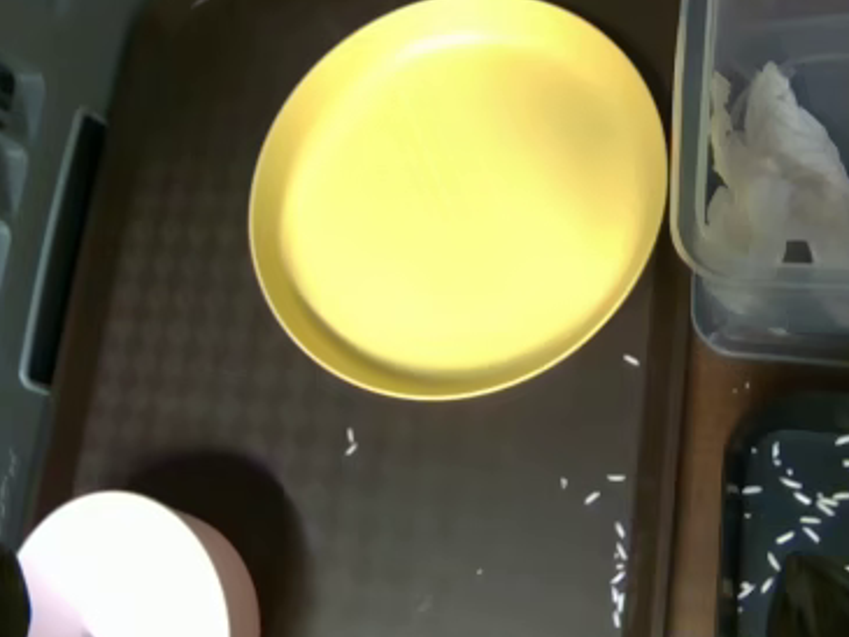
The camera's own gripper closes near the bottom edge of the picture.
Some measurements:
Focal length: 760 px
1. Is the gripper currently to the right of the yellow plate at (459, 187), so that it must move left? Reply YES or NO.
NO
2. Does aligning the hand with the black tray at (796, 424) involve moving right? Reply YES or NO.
YES
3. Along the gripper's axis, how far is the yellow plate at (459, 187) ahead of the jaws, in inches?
approx. 10.6 in
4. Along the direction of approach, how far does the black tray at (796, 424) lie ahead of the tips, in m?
approx. 0.168 m
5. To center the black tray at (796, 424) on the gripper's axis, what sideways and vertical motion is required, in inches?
right by 5.9 in and down by 2.9 in
